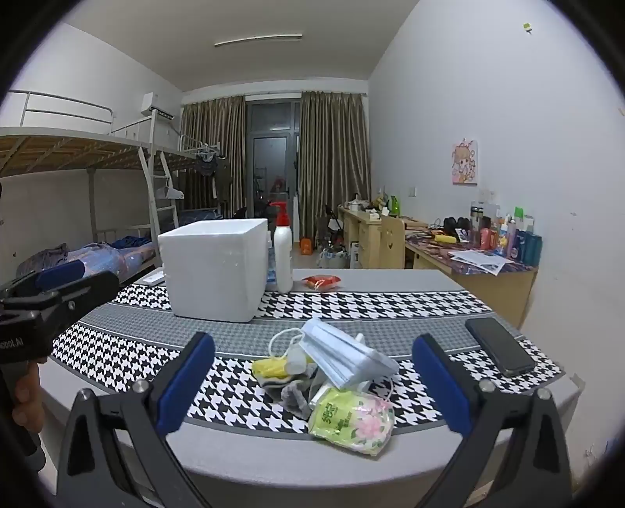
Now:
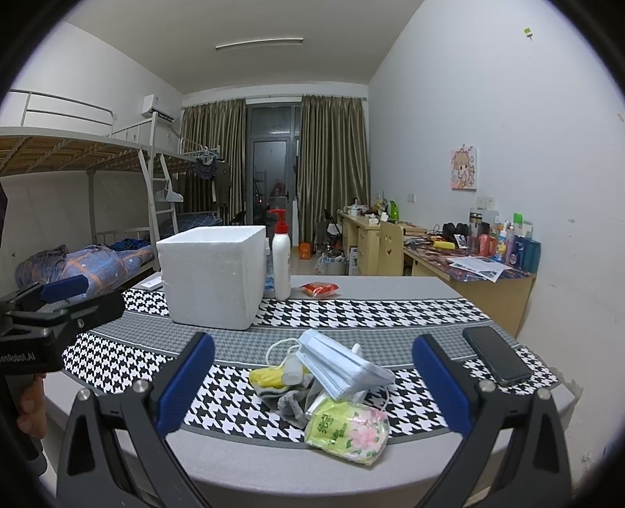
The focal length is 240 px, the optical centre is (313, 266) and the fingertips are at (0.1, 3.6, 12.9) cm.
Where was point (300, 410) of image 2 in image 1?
[303, 401]
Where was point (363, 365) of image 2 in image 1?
[367, 353]
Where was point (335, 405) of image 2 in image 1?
[340, 394]
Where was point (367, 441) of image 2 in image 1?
[372, 431]
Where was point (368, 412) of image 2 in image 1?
[373, 401]
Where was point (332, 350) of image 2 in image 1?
[335, 338]
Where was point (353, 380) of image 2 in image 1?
[357, 368]
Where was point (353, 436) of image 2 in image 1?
[358, 425]
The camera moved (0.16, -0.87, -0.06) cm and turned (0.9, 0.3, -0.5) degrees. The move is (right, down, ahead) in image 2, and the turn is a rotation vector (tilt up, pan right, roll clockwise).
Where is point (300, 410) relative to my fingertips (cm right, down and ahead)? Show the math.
Match in image 1: (303, 401)
Lens distortion: too large to triangulate
Depth by eye ≈ 21.0 cm
Right of the camera ≈ -1.3 cm
Down from the camera ≈ 14.6 cm
Offset = (right, down, depth) - fingertips = (-1.3, 14.6, 21.0) - (0.1, 3.6, 12.9) = (-1.4, 11.0, 8.1) cm
Is that point where the fingertips would close? no
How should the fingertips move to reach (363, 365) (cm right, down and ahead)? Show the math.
Match in image 1: (367, 353)
Lens distortion: small
Corrected for the turn = (367, 353) rotated by (-0.9, -0.3, 0.5) degrees = (365, 358)
Shift in y = 358 - 365 = -7 px, too small to triangulate
Depth by eye ≈ 20.8 cm
Right of the camera ≈ 4.7 cm
Down from the camera ≈ 9.3 cm
Offset = (right, down, depth) - fingertips = (4.7, 9.3, 20.8) - (0.1, 3.6, 12.9) = (4.6, 5.7, 7.9) cm
Is that point where the fingertips would close? no
